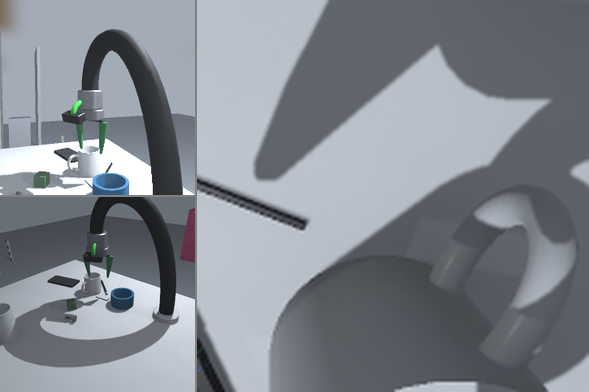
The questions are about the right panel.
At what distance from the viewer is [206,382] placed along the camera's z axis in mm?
186

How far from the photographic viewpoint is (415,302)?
0.526 ft

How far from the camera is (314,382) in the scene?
0.14m

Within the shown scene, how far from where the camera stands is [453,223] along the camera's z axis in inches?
7.86

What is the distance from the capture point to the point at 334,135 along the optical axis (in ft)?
0.61

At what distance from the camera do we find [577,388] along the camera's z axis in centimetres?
22.1

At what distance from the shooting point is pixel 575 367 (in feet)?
0.72
